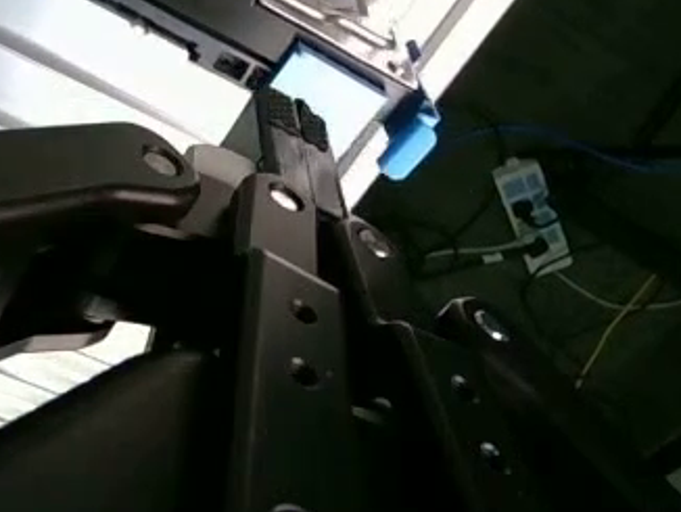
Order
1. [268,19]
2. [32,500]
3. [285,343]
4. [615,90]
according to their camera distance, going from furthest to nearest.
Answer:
1. [615,90]
2. [268,19]
3. [285,343]
4. [32,500]

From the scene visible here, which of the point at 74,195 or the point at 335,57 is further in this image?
the point at 335,57

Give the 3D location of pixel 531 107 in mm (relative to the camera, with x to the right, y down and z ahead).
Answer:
(291, -230, 1307)

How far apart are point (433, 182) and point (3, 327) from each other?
4.280 feet

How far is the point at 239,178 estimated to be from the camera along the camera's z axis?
0.14 m

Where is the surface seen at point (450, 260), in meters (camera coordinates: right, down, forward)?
(0.185, 0.005, 1.467)

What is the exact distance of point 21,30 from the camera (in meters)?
0.34

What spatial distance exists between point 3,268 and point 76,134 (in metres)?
0.02

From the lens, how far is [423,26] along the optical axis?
35.6 cm

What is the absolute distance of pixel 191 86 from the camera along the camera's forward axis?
1.197ft

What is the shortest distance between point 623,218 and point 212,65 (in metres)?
1.31

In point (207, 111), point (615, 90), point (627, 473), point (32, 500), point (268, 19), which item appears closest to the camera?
point (32, 500)

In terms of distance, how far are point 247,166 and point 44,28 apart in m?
0.24

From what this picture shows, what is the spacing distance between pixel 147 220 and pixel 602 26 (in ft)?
4.05

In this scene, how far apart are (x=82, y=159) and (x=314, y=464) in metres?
0.05

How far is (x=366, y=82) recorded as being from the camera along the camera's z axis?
199 mm

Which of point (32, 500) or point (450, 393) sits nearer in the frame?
point (32, 500)

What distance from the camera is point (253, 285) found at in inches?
3.71

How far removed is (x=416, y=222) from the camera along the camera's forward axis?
1431 mm

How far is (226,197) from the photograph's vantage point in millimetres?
124

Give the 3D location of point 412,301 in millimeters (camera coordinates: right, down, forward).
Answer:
(10, 7, 124)

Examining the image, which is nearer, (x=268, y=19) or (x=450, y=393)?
(x=450, y=393)

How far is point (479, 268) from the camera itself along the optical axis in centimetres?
148.1
